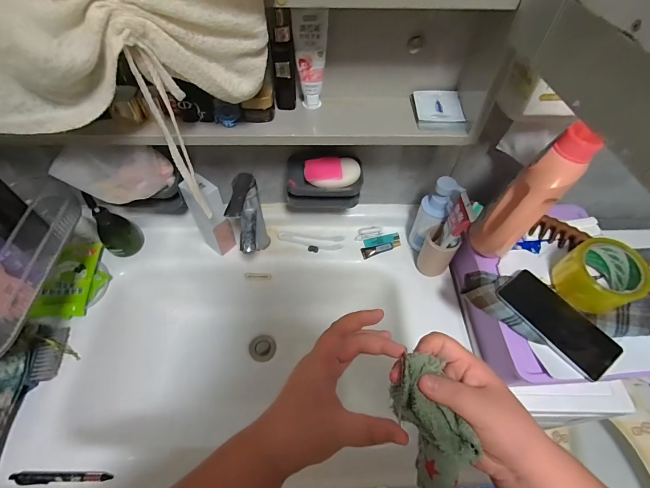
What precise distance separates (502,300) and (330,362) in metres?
0.368

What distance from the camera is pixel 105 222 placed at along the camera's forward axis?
62.1 centimetres

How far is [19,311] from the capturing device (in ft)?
1.414

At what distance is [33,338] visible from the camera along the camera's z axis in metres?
0.544

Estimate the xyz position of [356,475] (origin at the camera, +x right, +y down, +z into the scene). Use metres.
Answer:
(0.074, 0.536, 0.764)

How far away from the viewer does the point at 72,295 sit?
60.5 centimetres

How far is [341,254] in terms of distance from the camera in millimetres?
699

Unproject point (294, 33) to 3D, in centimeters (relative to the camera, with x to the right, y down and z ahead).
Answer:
(-3.8, -26.0, 40.7)

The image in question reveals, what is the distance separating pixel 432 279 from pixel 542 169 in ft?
0.976

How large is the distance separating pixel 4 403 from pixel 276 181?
1.847ft

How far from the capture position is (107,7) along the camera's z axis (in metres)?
0.275

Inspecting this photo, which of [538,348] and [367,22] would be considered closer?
[367,22]

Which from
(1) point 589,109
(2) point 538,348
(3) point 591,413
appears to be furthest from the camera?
(3) point 591,413

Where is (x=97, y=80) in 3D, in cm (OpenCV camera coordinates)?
(-22.9, -16.4, 33.1)

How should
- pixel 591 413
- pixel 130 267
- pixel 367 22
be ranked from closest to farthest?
pixel 367 22 < pixel 591 413 < pixel 130 267

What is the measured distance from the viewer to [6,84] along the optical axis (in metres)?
0.335

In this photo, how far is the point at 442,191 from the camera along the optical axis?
566mm

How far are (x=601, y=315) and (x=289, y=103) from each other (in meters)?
0.564

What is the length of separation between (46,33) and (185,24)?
0.119m

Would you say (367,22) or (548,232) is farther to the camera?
(548,232)

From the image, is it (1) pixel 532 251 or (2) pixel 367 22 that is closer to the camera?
(2) pixel 367 22

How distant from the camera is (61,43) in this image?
0.291m

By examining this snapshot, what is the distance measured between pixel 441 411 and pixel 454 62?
0.444 meters
